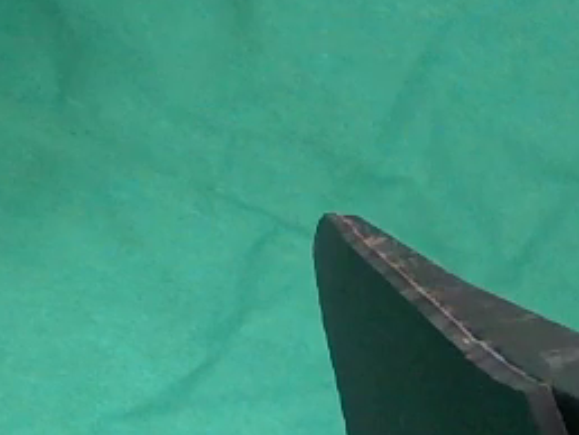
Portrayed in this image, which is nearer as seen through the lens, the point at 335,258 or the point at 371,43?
the point at 335,258

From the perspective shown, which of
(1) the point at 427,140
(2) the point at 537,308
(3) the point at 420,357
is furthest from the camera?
(2) the point at 537,308

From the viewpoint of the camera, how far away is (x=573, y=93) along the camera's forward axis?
27.3 centimetres

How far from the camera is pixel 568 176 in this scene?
11.29 inches

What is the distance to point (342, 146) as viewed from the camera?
256 millimetres

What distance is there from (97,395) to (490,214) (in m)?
0.132

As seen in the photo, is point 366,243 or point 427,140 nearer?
point 366,243

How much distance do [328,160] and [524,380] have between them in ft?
0.572

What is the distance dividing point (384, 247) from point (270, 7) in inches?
4.60

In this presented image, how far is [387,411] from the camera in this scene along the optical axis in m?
0.121

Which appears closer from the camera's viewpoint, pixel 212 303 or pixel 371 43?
pixel 371 43

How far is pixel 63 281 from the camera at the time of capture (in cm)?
24.9

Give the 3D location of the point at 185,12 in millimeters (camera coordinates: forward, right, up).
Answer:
(223, -26, 53)

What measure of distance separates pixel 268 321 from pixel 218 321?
0.016 meters

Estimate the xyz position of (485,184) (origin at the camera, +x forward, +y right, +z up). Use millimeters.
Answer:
(279, 57, 10)

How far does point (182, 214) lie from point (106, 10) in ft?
0.210

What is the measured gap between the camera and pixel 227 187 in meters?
0.251

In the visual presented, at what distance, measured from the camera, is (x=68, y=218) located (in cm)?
24.0

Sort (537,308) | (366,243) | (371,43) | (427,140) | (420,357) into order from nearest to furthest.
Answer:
(420,357)
(366,243)
(371,43)
(427,140)
(537,308)

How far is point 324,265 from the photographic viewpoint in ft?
0.499

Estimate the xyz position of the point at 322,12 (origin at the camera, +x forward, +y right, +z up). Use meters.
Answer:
(0.235, 0.008, 0.054)

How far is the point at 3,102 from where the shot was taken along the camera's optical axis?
21.8 cm

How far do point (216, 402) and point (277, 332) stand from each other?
31 millimetres
